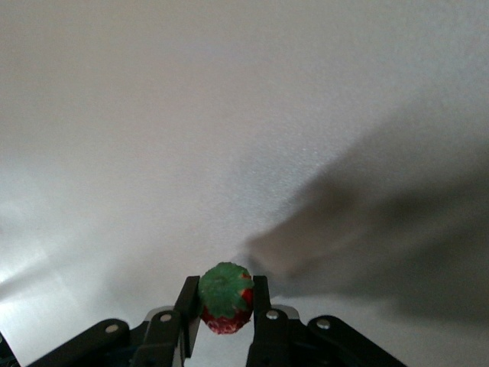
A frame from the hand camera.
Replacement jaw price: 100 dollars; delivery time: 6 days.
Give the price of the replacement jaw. The replacement jaw costs 100 dollars.
teleop here, will the strawberry at (224, 295) fit between the pads at 6 centimeters open? Yes.
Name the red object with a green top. A strawberry
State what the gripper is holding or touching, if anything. The gripper is holding a strawberry between its two jaws.
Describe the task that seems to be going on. The gripper seems to be picking up or moving a strawberry over a smooth metallic surface.
